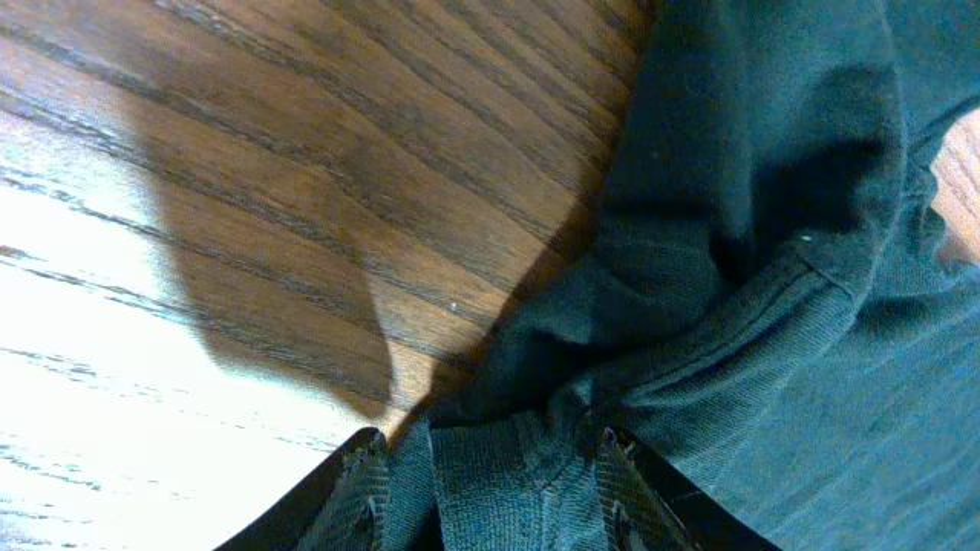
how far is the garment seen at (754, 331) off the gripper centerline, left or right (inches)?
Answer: right: 2.2in
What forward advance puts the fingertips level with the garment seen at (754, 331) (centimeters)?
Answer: 1.7cm
